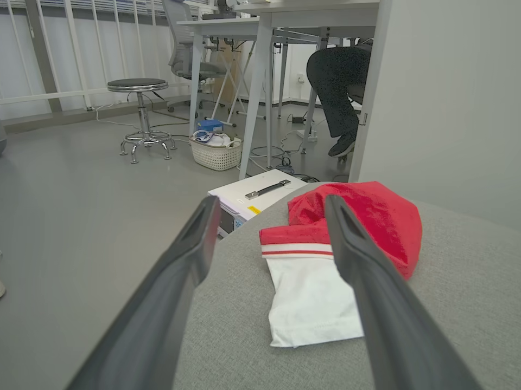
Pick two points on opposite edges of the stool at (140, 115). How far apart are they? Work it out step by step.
Real size ≈ 40.5 cm
Endpoints: (136, 78), (145, 146)
Apparent size = √((145 - 136)² + (146 - 78)²) = 69 px
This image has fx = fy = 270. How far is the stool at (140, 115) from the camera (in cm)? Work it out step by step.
Depth = focal length · real size / apparent size = 270 · 40.5 / 69 = 158.5 cm
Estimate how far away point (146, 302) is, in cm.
6.3
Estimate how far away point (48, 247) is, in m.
0.94
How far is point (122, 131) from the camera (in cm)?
230.3
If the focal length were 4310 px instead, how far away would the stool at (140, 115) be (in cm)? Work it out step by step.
Depth = focal length · real size / apparent size = 4310 · 40.5 / 69 = 2529.8 cm
